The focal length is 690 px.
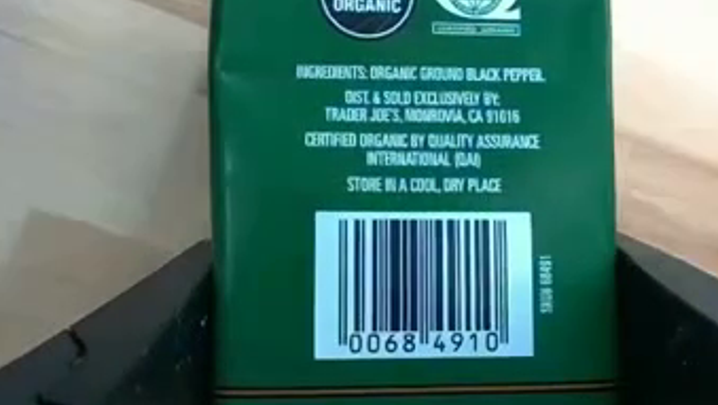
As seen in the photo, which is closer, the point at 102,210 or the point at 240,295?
the point at 240,295

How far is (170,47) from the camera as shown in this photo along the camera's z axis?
13.6 cm

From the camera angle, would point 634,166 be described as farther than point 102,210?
Yes

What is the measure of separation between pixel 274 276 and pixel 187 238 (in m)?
0.050

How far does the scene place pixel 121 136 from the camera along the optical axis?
13.2cm

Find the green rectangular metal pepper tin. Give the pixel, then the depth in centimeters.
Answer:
[411,143], 9.3 centimeters

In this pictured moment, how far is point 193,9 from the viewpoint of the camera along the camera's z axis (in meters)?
0.138

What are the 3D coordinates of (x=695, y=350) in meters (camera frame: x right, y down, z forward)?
(0.041, 0.018, 0.085)

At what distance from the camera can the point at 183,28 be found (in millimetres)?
137

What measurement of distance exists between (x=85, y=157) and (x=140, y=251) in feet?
0.067

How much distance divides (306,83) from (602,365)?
5.5 cm

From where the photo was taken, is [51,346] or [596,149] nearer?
[51,346]

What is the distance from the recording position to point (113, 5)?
0.133m

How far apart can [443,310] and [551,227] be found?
0.019 meters

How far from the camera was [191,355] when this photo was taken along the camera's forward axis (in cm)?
8.8

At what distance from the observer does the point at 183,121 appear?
0.136 m

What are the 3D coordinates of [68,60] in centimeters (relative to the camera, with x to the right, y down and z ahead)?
(-5.6, -2.7, 13.0)

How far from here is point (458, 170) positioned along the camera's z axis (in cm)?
9.4
